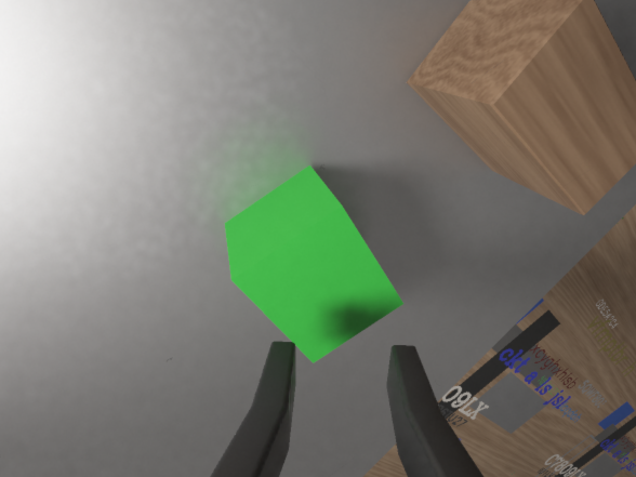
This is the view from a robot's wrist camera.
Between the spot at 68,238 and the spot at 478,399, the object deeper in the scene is the spot at 478,399.
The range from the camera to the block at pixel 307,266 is 5 inches.
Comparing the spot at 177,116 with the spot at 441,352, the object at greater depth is the spot at 441,352.
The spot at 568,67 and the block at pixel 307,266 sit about 4 inches from each other.
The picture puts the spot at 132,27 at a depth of 5 inches.
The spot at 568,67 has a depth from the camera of 4 inches.
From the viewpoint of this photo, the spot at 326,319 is 6 inches away.
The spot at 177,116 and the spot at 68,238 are 3 inches apart.
